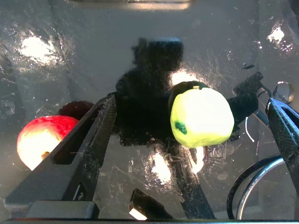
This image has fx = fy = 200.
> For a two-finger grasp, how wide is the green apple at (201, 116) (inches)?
Just about 1.3 in.
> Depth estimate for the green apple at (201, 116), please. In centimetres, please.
I'd say 9.8 cm.
